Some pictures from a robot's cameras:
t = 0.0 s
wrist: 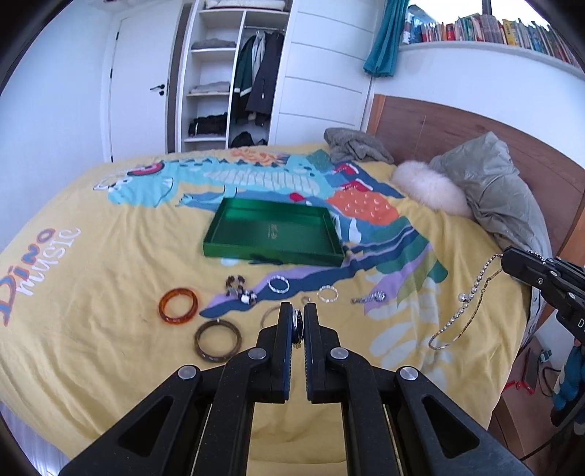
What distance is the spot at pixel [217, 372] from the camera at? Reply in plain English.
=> Looks like 7.2 centimeters.
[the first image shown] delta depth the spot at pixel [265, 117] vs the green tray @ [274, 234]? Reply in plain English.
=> Approximately 109.5 centimeters.
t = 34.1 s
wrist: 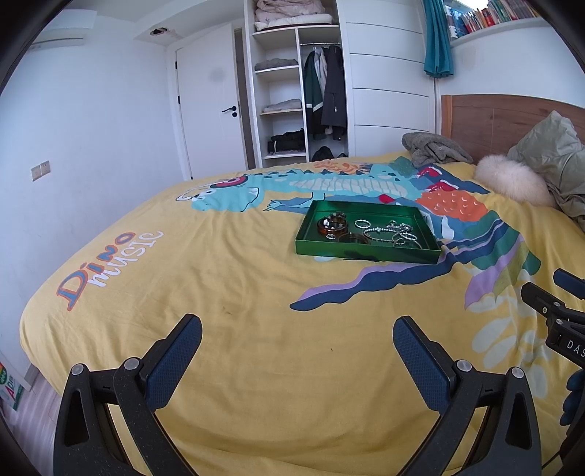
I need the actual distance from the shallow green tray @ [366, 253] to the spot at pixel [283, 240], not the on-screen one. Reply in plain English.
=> Best guess: 18.8 centimeters.
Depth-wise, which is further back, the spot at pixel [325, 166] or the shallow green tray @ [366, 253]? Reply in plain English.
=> Looks like the spot at pixel [325, 166].
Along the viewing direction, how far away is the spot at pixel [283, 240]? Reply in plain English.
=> About 51.1 centimeters from the camera.
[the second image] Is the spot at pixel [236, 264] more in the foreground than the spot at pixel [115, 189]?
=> yes
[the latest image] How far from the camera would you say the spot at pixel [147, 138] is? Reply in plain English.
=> The depth is 166.8 centimeters.
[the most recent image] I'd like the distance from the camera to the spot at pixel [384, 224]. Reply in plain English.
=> Around 54.4 centimeters.
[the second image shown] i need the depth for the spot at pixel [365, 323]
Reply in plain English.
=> The depth is 30.6 centimeters.
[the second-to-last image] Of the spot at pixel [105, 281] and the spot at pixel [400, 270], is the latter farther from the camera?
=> yes
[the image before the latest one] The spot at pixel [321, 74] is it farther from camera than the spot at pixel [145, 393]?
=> yes
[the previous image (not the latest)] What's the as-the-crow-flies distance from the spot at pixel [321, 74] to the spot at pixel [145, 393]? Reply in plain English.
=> Approximately 189.7 centimeters.
